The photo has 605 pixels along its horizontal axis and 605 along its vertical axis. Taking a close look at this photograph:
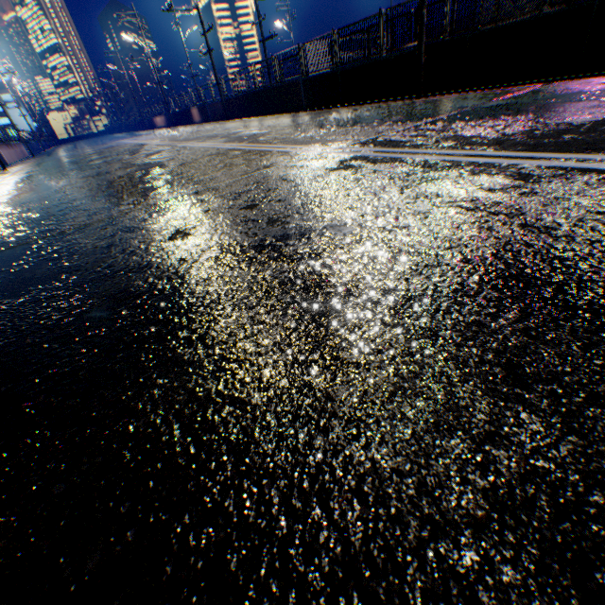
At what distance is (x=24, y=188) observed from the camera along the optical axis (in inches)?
292

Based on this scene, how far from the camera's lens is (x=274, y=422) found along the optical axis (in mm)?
901

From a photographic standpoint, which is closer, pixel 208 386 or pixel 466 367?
pixel 466 367

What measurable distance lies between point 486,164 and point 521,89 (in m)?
7.07

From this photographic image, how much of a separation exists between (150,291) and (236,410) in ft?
3.61

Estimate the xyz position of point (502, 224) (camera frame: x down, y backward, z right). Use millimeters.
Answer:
(-438, -1700, 1124)

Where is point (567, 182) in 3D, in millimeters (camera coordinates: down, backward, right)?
(-806, -2039, 1787)

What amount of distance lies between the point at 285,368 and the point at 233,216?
197 cm

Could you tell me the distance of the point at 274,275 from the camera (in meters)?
1.65

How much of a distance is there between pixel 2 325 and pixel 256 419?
5.70 feet

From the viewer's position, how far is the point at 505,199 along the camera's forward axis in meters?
1.98

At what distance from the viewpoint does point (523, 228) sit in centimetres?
162

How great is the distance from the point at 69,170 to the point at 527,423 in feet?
41.6

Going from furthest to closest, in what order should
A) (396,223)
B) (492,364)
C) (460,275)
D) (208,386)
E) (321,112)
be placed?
1. (321,112)
2. (396,223)
3. (460,275)
4. (208,386)
5. (492,364)

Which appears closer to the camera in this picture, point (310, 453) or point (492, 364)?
point (310, 453)

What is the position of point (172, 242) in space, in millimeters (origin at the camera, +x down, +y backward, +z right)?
(-470, -2367, -1017)

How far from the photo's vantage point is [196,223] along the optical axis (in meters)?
2.68

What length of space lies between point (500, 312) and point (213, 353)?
111cm

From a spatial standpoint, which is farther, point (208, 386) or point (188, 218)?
point (188, 218)

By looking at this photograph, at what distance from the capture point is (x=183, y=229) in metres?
2.60

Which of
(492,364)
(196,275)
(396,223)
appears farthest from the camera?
(396,223)

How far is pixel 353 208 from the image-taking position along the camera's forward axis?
2326mm

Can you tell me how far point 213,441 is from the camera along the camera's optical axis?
880mm
